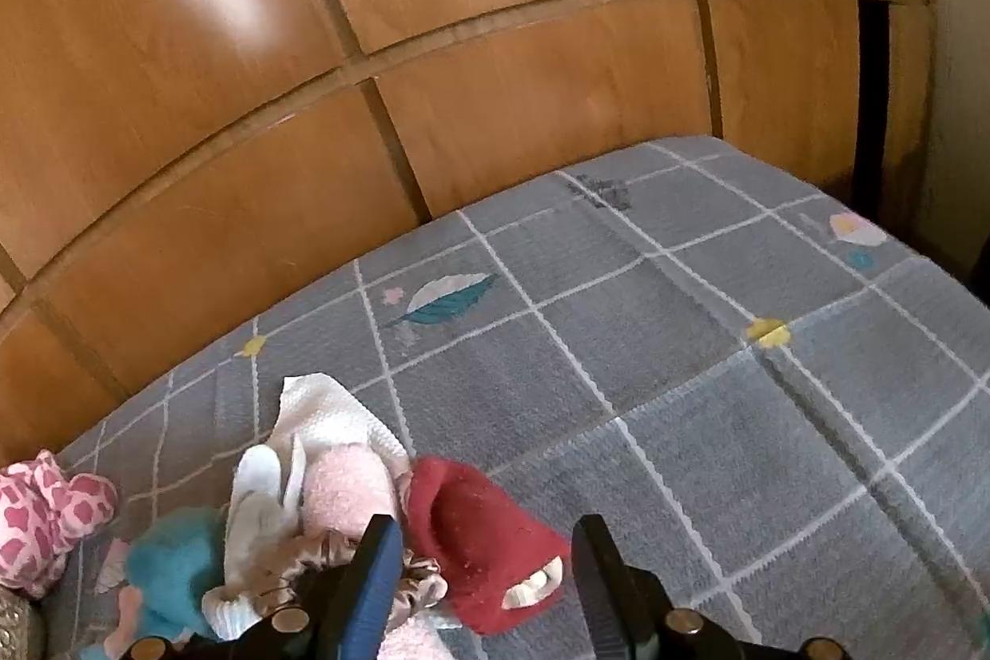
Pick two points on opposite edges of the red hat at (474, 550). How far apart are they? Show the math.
Real span: about 7.9 cm
Edges: (405, 496), (547, 608)
Apparent span = sqrt((547 - 405)^2 + (608 - 496)^2) = 181 px
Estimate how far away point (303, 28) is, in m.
0.30
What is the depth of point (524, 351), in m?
0.30
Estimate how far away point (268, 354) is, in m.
0.38
